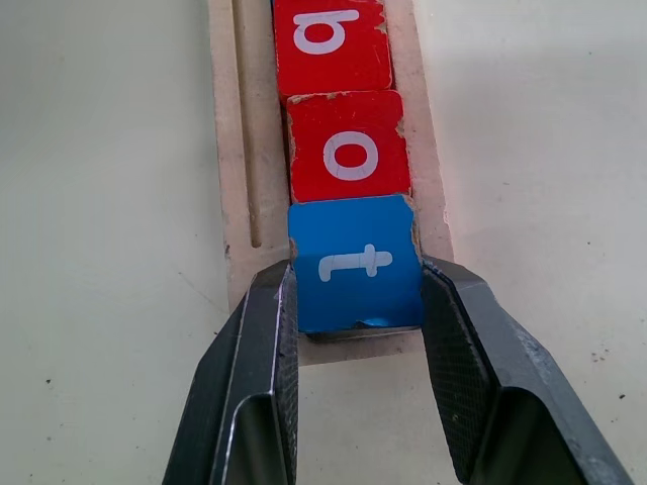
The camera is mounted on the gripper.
Operator: Report the depth value at the spot at (390, 79).
Robot: 10.8 cm
Operator: What's the z-distance of the spot at (423, 192) from the camera?
Robot: 10.8 cm
Operator: How far does the camera sit from the spot at (449, 212)?
Robot: 11.1 cm
Operator: Estimate depth: the spot at (410, 335).
Robot: 10.4 cm
Operator: Find the distance between the spot at (423, 192) and the spot at (410, 335).
Robot: 3.9 cm
Operator: Find the depth of the spot at (399, 301).
Robot: 9.1 cm
Operator: How far does the spot at (418, 257) lie from the point of view of this shot?
Robot: 9.3 cm
